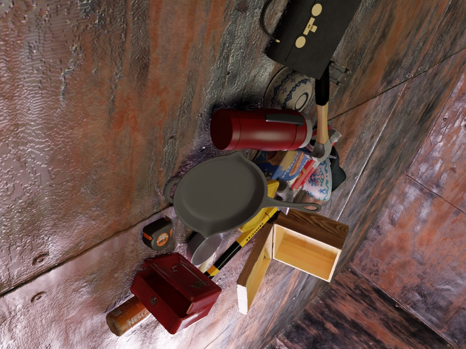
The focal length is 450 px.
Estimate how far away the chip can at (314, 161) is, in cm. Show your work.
Edges: (328, 126), (328, 193)
Real size parallel to the image plane ≈ 19.3 cm
Apparent size = 193 − 126 = 67 px
Depth = focal length × real size ÷ apparent size = 450 × 19.3 ÷ 67 = 129.6 cm
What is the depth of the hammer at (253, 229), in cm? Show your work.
Edges: (281, 180), (211, 278)
Real size parallel to the image plane ≈ 30.5 cm
Apparent size = √((281 − 211)² + (278 − 180)²) = 120 px
Depth = focal length × real size ÷ apparent size = 450 × 30.5 ÷ 120 = 114.4 cm
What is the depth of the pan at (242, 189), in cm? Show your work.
Edges: (164, 188), (320, 208)
Real size parallel to the image plane ≈ 33.1 cm
Apparent size = √((320 − 164)² + (208 − 188)²) = 157 px
Depth = focal length × real size ÷ apparent size = 450 × 33.1 ÷ 157 = 94.9 cm
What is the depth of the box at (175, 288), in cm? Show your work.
Edges: (143, 262), (206, 315)
Real size parallel to the image plane ≈ 18.2 cm
Apparent size = √((206 − 143)² + (315 − 262)²) = 82 px
Depth = focal length × real size ÷ apparent size = 450 × 18.2 ÷ 82 = 99.9 cm
